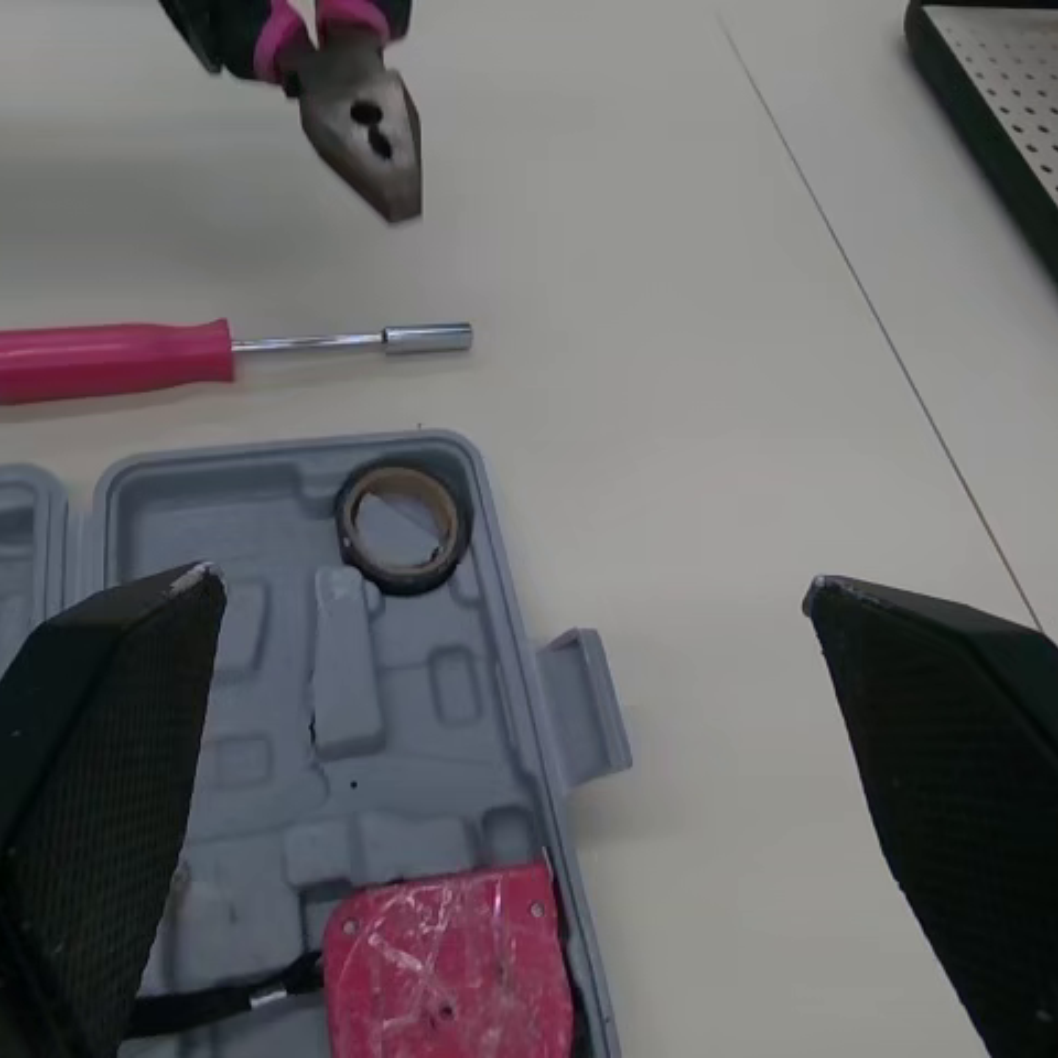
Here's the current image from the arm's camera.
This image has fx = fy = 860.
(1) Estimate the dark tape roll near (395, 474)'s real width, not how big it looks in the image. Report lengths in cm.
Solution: 4.4
